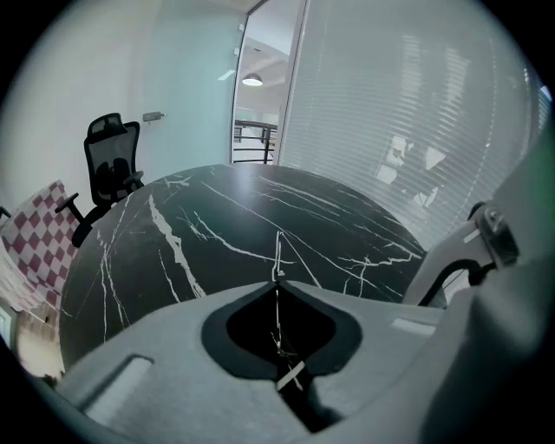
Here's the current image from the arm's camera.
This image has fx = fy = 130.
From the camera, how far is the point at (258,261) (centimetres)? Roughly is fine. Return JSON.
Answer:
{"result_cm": 17}
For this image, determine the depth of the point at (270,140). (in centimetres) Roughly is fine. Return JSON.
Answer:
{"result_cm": 198}
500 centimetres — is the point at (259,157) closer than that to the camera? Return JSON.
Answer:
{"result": true}
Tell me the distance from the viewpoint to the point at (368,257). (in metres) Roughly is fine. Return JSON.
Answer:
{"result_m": 0.20}
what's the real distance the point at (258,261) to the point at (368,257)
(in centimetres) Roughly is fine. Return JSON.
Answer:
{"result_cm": 19}
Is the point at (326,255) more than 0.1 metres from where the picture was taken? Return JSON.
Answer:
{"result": true}
